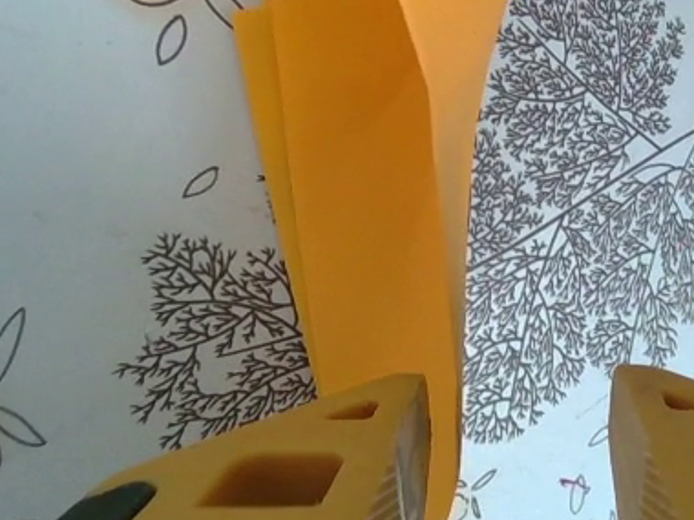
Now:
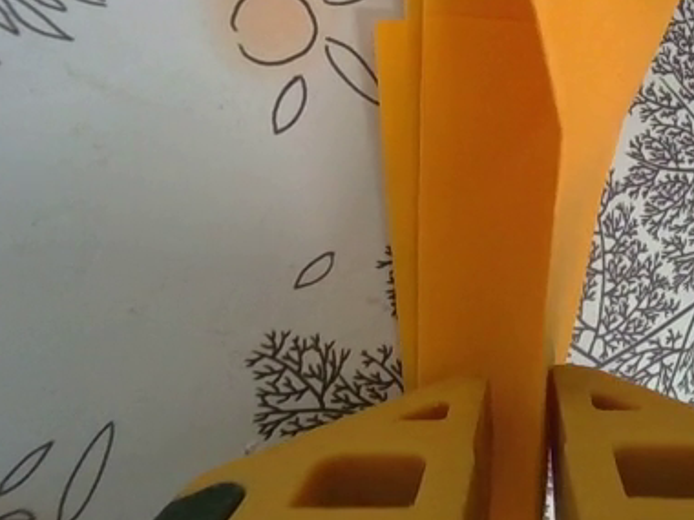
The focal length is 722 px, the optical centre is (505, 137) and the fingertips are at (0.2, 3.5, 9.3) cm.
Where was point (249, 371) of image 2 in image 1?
[144, 267]
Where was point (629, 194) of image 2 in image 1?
[491, 121]
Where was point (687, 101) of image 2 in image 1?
[544, 40]
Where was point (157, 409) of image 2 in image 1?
[63, 298]
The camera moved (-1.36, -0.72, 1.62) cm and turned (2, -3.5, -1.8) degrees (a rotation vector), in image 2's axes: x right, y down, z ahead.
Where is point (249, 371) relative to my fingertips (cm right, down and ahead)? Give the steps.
Same point in image 1: (144, 267)
Lens distortion: small
Corrected for the turn = (144, 267) rotated by (-2, 3.5, 1.8) degrees = (191, 279)
Parallax in y = 279 - 371 = -92 px
Pixels from centre = 279 - 137 = 142 px
Depth = (focal length * move down - pixels from centre * move ahead) / parallax = (722 * (-0.72) - 142 * 1.62) / (-92) = (-519.84 - 230.04) / (-92) = -749.88 / (-92) = 8.2 cm
Right of the camera = (x - centre x) * depth / focal length = (249 - 505) * 8.2 / 722 = -2.9 cm
Down from the camera = (y - centre y) * depth / focal length = (371 - 137) * 8.2 / 722 = 2.7 cm
Offset = (right, down, depth) - fingertips = (-2.9, 2.7, 8.2) - (0.2, 3.5, 9.3) = (-3.1, -0.8, -1.1) cm
Would closing now pinch that exact spot? maybe
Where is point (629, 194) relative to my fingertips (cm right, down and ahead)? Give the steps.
Same point in image 1: (491, 121)
Lens distortion: small
Corrected for the turn = (491, 121) rotated by (-2, 3.5, 1.8) degrees = (535, 146)
Parallax in x = 535 - 629 = -94 px
Pixels from centre = 535 - 505 = 30 px
Depth = (focal length * move right - pixels from centre * move ahead) / parallax = (722 * (-1.36) - 30 * 1.62) / (-94) = (-981.92 - 48.6) / (-94) = -1030.52 / (-94) = 11.0 cm
Right of the camera = (x - centre x) * depth / focal length = (629 - 505) * 11.0 / 722 = 1.9 cm
Down from the camera = (y - centre y) * depth / focal length = (194 - 137) * 11.0 / 722 = 0.9 cm
Offset = (right, down, depth) - fingertips = (1.9, 0.9, 11.0) - (0.2, 3.5, 9.3) = (1.7, -2.6, 1.7) cm
Would closing now pinch that exact spot? no
